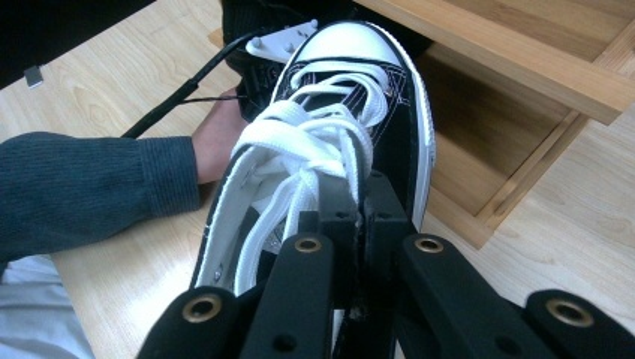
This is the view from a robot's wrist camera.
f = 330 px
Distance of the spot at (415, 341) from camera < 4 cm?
no
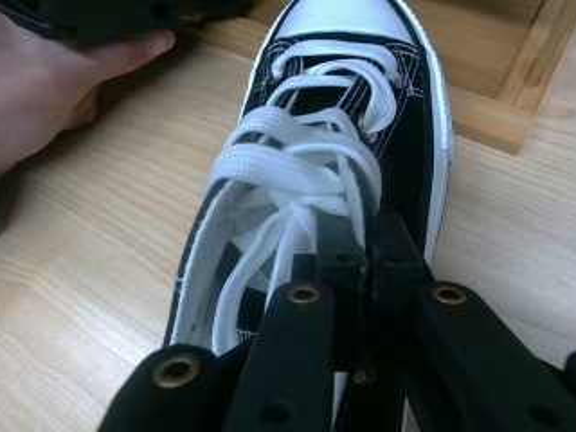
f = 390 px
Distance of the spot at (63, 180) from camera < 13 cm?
no
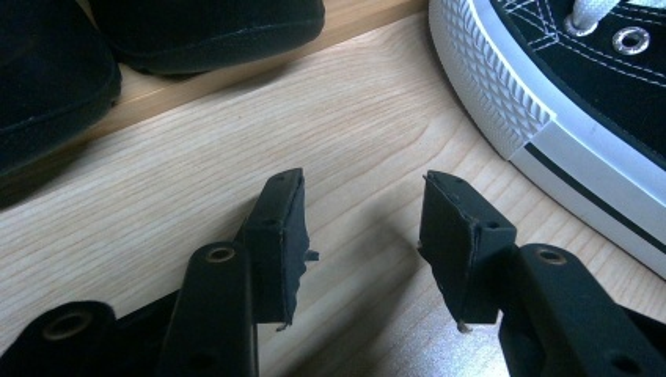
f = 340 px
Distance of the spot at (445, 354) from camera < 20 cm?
yes
